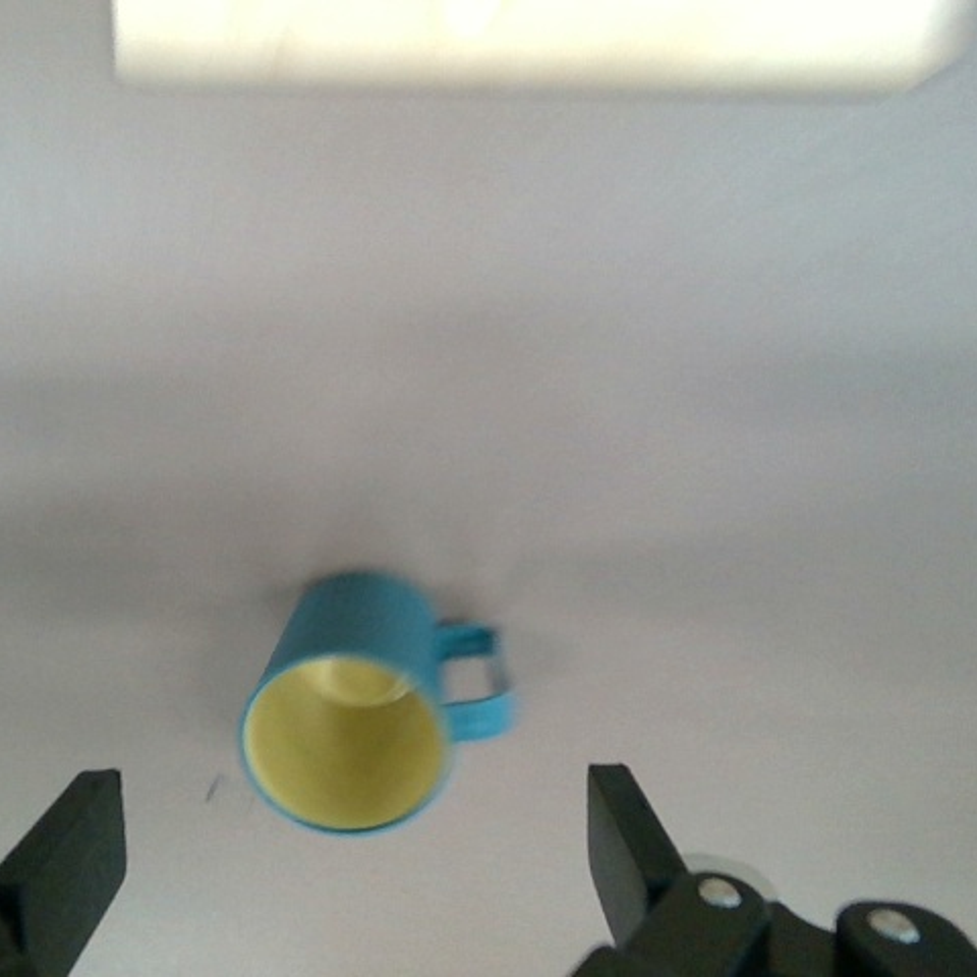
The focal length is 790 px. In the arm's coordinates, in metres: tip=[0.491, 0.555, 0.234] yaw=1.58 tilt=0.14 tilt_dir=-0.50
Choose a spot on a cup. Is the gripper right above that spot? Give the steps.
Cup: at (353, 707)
Where the gripper would land: (414, 501)
Offset right in the picture ≈ -0.029 m
Offset up in the picture ≈ -0.096 m
Picture right, in the arm's axes = (cos(yaw), sin(yaw)) = (cos(1.58), sin(1.58)) = (-0.009, 1.000)
Picture up, in the arm's axes = (-sin(yaw), cos(yaw)) = (-1.000, -0.009)
Move = offset right × picture right + offset up × picture up = -0.029 × (-0.009, 1.000) + (-0.096) × (-1.000, -0.009) = (0.096, -0.028) m
New position = tip + move = (0.491, 0.555) + (0.096, -0.028) = (0.587, 0.527) m
Distance to move = √(0.096² + (-0.028)²) = 0.100 m
Lined up (within 0.02 m)? 0.100 ≥ 0.02, so no
